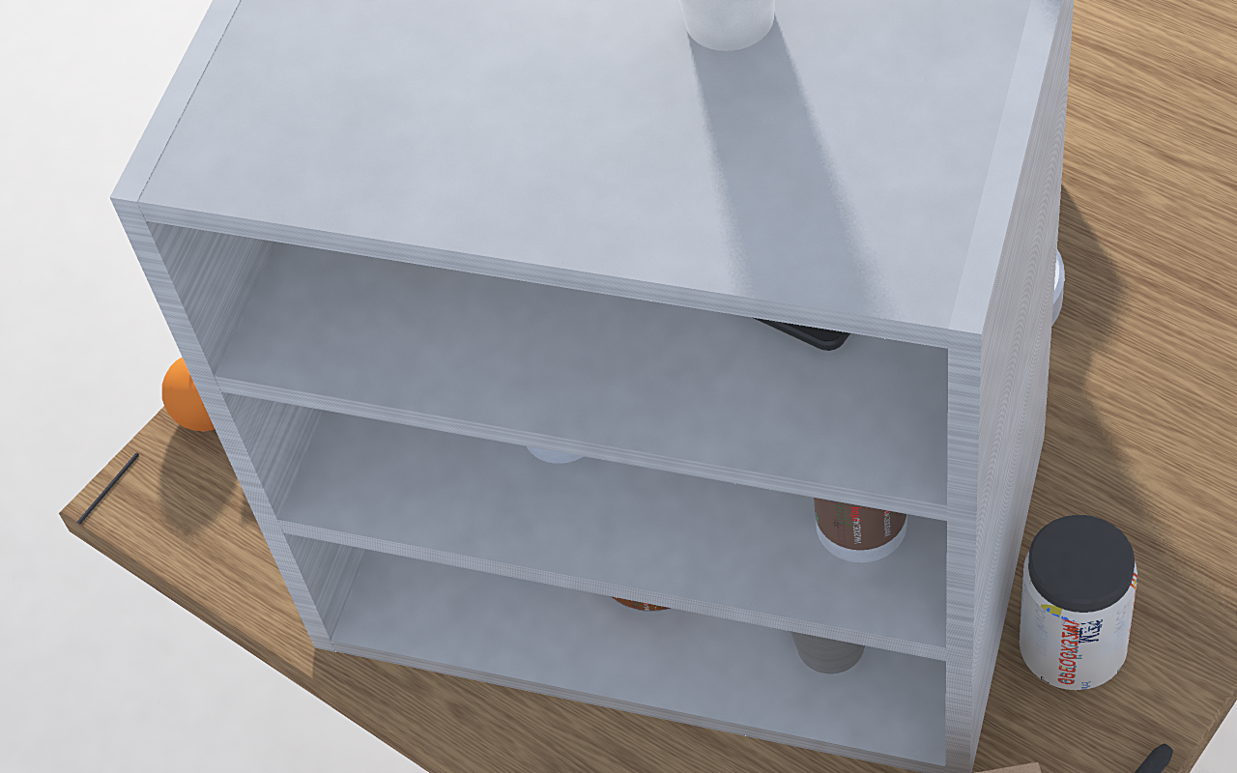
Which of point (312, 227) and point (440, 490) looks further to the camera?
point (440, 490)

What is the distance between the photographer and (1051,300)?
4.978 feet

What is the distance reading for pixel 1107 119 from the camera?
6.016 ft

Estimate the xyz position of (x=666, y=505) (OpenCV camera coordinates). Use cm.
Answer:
(3.1, 7.6, 145.6)

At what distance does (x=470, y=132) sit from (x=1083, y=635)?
1.790 feet

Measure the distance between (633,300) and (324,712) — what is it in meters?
1.233

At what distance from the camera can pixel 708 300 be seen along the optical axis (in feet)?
3.773

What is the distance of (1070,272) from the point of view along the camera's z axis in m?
1.748

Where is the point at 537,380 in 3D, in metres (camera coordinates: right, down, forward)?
(-0.047, -0.004, 1.325)

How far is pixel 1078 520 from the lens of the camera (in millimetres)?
1483

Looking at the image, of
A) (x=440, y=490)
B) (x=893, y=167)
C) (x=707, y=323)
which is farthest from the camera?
(x=440, y=490)

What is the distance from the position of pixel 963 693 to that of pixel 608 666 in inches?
10.85

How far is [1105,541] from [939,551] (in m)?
0.129

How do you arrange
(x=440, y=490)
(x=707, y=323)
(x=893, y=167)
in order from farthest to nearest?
(x=440, y=490), (x=707, y=323), (x=893, y=167)

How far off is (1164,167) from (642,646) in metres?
0.587

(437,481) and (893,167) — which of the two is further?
(437,481)

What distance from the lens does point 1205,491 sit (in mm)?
1622

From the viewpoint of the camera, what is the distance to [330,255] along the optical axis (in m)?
1.398

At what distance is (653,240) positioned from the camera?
1167 millimetres

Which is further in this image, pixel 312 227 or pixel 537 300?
pixel 537 300

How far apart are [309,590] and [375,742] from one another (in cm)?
91.4

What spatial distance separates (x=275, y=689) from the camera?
249.1cm

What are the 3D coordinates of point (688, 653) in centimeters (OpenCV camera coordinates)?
(4.9, 18.5, 157.5)
